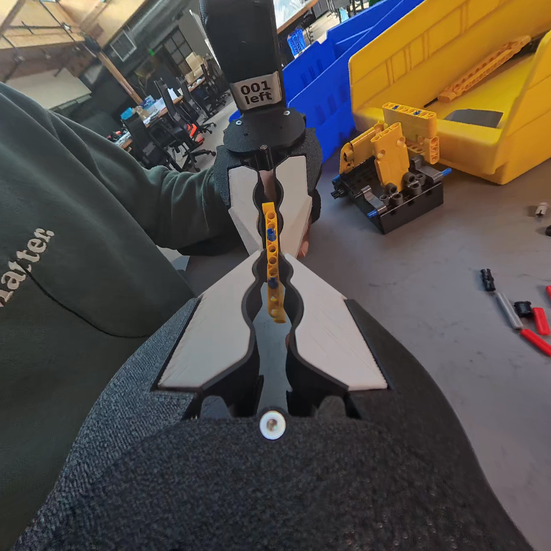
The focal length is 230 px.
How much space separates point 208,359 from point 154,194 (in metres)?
0.370

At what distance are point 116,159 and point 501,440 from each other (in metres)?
0.476

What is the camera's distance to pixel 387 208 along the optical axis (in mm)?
208

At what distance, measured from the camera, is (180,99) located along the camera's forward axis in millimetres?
3871

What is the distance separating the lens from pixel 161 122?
10.477 feet

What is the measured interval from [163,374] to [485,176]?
0.908 feet

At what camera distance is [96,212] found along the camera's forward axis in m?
0.260

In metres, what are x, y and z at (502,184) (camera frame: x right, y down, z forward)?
(0.189, -0.075, 0.192)

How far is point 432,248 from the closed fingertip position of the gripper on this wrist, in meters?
0.137

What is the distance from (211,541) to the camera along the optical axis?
3.7 cm

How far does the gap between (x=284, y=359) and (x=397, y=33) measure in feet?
1.248

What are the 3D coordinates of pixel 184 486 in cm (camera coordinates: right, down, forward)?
(-1.7, 3.9, 4.3)

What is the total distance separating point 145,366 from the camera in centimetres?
6.8

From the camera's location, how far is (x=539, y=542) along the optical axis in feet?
0.307

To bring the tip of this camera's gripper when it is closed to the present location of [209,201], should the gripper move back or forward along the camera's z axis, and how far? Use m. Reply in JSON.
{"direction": "forward", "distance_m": 0.175}

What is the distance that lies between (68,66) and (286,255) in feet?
26.079

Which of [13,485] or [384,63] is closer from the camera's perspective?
[13,485]

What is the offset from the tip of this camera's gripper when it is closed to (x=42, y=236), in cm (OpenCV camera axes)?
(-20.2, -1.9, 4.8)

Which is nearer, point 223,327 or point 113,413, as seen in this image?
point 113,413

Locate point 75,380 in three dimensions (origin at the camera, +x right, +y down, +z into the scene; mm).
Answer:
(-165, 87, 191)

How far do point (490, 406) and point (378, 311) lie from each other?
0.263ft

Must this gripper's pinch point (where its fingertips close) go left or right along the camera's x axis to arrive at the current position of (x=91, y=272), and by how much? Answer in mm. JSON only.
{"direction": "left", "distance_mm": 181}

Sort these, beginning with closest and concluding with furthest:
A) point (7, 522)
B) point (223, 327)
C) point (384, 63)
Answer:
point (223, 327) < point (7, 522) < point (384, 63)

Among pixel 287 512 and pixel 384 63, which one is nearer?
pixel 287 512

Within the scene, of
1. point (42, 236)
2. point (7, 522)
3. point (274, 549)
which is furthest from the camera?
point (42, 236)

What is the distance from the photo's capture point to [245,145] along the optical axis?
0.647 ft

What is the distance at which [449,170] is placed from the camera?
19.2 cm
